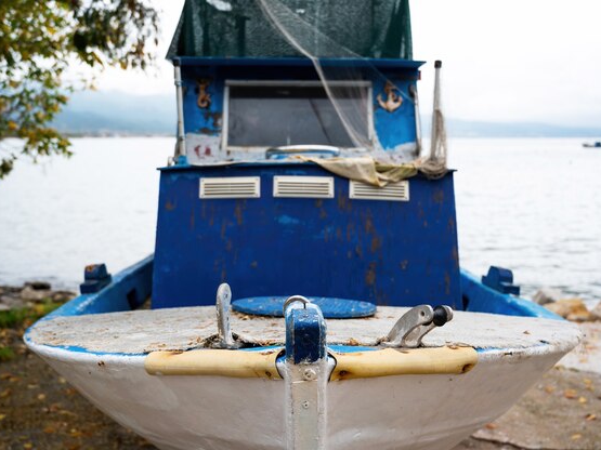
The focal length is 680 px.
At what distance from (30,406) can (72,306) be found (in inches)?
69.4

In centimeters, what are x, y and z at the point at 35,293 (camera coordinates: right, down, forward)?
(-558, 145, 1417)

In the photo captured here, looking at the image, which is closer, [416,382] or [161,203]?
[416,382]

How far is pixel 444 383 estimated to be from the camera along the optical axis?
9.46 ft

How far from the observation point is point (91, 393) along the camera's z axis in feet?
11.0

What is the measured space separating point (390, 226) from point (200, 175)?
4.48ft

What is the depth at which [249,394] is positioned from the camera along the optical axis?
2705mm

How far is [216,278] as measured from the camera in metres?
4.72

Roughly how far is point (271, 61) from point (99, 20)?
81.8 inches

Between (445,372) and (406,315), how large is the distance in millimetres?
275

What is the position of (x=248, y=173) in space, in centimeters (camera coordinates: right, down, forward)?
(-36, -36, 471)

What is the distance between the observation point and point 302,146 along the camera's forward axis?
17.7 ft

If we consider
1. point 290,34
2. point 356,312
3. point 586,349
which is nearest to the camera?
point 356,312

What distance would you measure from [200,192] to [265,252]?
62cm

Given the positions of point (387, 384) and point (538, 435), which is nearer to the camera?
point (387, 384)

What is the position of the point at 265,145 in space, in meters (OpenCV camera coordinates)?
(-0.29, -0.67, 5.72)

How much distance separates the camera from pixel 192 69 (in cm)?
584

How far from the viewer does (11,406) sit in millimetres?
5907

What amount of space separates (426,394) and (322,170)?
7.11 ft

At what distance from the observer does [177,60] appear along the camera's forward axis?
5.37m

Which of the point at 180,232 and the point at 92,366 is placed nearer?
the point at 92,366

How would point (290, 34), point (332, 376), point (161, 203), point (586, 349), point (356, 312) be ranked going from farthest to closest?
point (586, 349) → point (290, 34) → point (161, 203) → point (356, 312) → point (332, 376)

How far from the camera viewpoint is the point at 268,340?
2897 millimetres
